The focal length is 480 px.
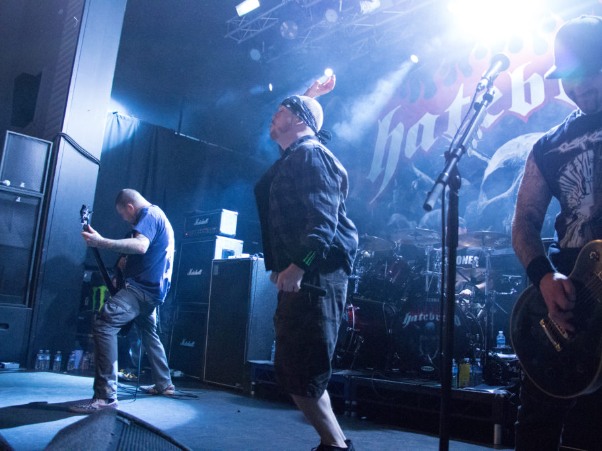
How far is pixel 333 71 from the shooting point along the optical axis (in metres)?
8.88

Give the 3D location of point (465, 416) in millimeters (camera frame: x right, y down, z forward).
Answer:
(1300, 1508, 3807)

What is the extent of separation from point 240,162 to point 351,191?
8.38ft

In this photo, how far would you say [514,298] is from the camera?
18.1 feet

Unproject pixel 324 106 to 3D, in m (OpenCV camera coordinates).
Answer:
(0.44, -2.19, 8.92)

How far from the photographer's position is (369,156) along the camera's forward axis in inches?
318

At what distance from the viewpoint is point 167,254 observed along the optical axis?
451cm

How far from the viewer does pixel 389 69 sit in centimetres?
816

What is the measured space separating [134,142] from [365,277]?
15.9ft

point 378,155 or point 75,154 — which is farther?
point 378,155

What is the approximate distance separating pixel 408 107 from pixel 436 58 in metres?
0.83

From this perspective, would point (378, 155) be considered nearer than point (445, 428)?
No

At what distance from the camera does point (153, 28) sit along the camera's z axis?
28.0 feet

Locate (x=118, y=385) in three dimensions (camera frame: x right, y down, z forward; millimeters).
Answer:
(-1900, 1674, 5063)

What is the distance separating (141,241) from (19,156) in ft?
10.3

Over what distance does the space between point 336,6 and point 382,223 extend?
3484 mm

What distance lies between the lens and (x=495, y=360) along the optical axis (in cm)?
429

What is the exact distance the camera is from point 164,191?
8.44m

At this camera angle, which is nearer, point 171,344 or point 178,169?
point 171,344

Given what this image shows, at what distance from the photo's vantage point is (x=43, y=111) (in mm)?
7294

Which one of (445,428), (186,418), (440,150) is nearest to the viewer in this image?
(445,428)

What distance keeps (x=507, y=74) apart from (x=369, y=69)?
8.78ft

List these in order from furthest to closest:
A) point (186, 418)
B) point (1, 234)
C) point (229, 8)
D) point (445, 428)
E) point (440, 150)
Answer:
point (229, 8) → point (440, 150) → point (1, 234) → point (186, 418) → point (445, 428)
